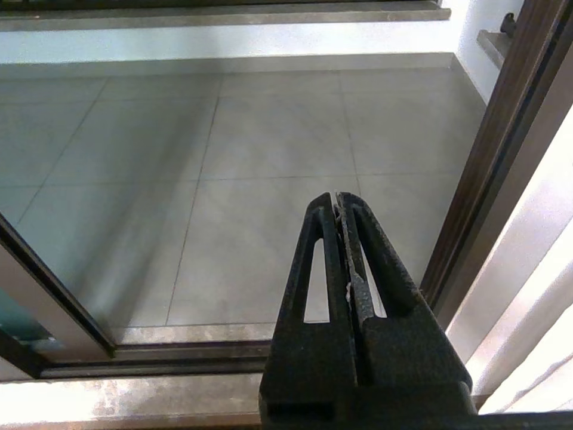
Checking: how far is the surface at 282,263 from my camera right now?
The depth at the surface at 282,263 is 115.3cm.

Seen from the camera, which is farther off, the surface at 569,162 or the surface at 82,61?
Looking at the surface at 569,162 and the surface at 82,61, the one further back is the surface at 82,61.

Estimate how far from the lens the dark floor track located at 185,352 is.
The dark floor track located at 185,352 appears at a camera distance of 98.5cm.

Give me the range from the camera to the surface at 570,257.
The estimated depth of the surface at 570,257 from the camera is 38.7cm.

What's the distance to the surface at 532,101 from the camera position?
The distance from the camera to the surface at 532,101 is 39.7cm.

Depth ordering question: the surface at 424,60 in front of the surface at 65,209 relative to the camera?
No

